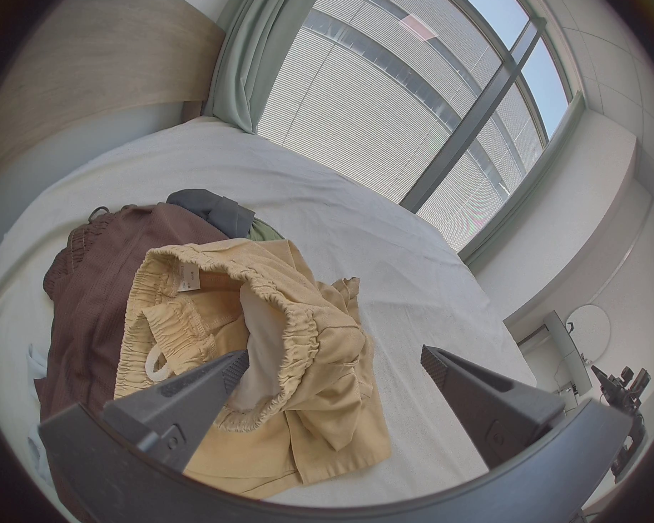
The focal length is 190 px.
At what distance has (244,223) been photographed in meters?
0.281

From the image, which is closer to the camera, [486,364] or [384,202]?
[486,364]

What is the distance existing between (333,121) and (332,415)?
4.199ft

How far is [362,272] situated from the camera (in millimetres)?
430

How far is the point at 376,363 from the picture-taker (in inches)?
10.76

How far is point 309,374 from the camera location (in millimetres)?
109

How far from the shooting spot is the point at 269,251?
0.206m

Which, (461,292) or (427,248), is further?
(427,248)

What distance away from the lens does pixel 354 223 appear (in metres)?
0.611

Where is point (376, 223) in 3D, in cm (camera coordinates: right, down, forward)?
(20.2, -15.4, 72.8)

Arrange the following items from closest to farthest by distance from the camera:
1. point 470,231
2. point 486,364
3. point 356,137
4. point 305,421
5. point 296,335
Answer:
point 296,335
point 305,421
point 486,364
point 356,137
point 470,231

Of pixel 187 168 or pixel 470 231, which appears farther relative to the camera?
pixel 470 231

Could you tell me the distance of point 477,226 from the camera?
5.280 ft

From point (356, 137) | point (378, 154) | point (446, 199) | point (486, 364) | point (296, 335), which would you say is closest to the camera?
point (296, 335)

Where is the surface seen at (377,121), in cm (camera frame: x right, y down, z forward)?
(31.8, -89.8, 98.4)

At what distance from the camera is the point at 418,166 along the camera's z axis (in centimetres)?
125.8

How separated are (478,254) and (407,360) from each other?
6.675ft

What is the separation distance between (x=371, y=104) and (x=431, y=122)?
49.5 centimetres

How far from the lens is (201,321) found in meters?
0.128

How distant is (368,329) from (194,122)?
1.017 meters

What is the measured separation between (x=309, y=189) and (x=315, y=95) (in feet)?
2.342

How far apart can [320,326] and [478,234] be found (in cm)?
217.8

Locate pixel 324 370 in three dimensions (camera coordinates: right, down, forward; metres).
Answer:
(-0.002, 0.075, 0.115)
